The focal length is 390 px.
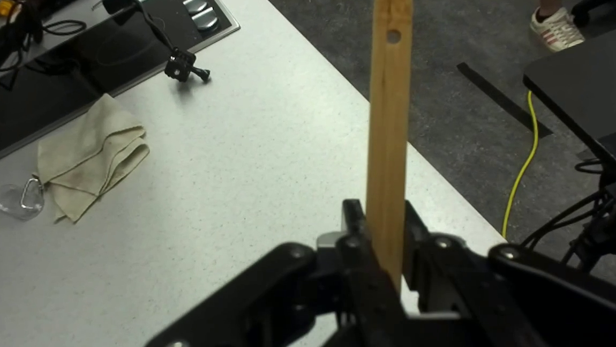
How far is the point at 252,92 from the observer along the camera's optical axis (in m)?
0.54

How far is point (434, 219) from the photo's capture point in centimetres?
35.2

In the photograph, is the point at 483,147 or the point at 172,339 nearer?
the point at 172,339

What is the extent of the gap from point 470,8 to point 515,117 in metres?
0.72

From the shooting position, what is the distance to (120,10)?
0.85 meters

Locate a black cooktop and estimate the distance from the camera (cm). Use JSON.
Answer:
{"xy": [80, 66], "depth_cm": 73.8}

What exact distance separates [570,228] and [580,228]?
0.083 ft

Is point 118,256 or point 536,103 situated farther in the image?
point 536,103

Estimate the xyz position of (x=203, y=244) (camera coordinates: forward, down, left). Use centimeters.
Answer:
(40.9, 7.4, 10.9)

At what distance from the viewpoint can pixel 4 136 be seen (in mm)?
665

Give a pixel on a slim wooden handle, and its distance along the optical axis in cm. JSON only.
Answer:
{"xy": [389, 125], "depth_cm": 14.1}

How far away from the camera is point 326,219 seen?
0.38m

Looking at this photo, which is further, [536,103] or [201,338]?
[536,103]

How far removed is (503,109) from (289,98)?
1271mm

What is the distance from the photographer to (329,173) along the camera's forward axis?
1.368 ft

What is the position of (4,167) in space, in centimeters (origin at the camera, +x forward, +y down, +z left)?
(61.0, -0.9, 47.7)

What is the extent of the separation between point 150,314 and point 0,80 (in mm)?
737

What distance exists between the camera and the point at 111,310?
1.287ft

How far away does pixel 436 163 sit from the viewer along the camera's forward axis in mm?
1450
